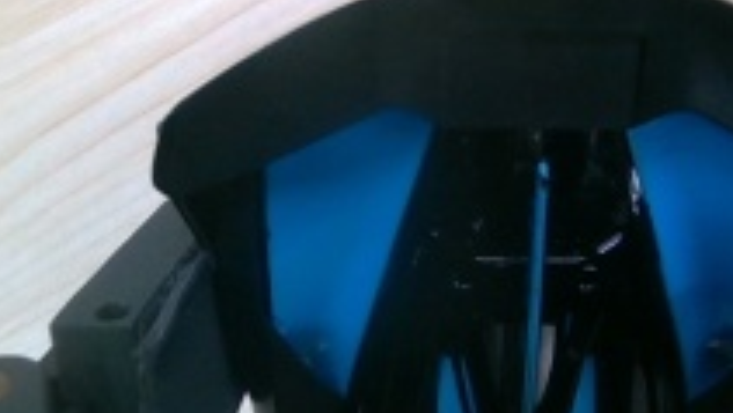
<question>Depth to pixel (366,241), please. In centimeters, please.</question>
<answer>7.4</answer>
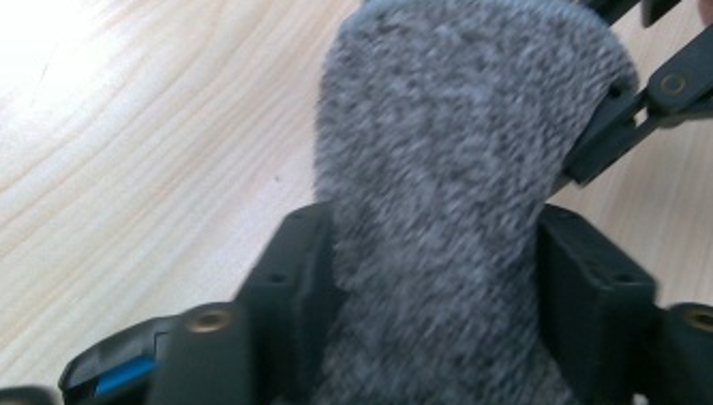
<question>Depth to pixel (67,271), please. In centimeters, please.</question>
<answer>19.0</answer>
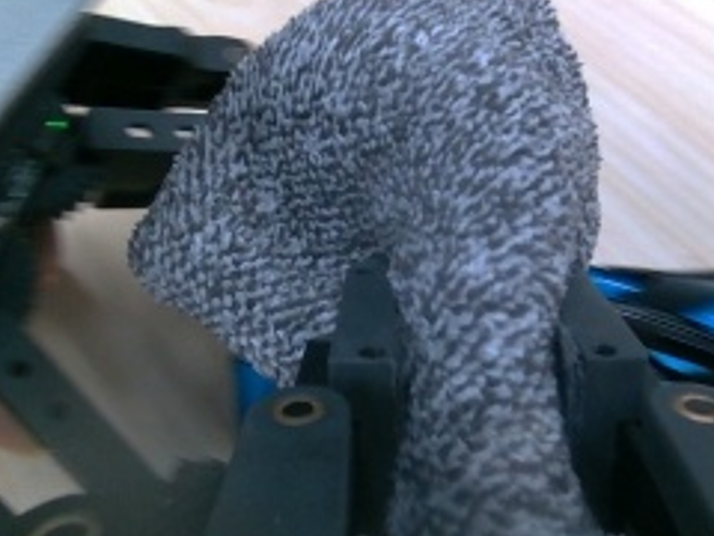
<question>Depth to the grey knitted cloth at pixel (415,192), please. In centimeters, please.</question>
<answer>8.2</answer>
